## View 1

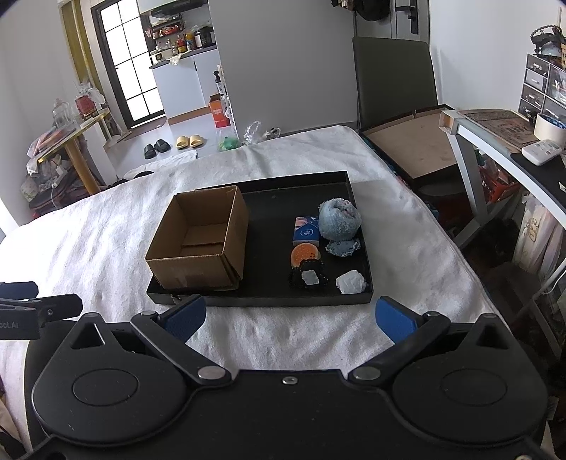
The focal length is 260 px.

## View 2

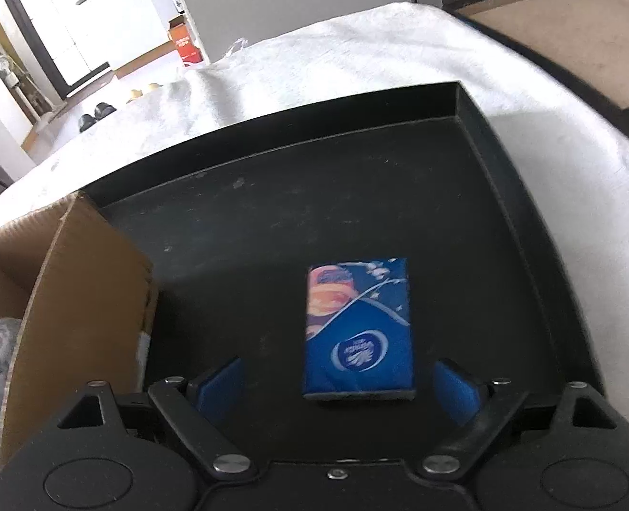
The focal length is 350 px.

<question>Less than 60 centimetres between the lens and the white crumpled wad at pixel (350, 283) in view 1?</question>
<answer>yes</answer>
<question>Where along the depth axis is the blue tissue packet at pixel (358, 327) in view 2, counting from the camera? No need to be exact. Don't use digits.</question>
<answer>fifteen centimetres</answer>
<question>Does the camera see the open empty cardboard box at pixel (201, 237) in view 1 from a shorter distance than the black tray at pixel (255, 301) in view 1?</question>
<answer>no</answer>
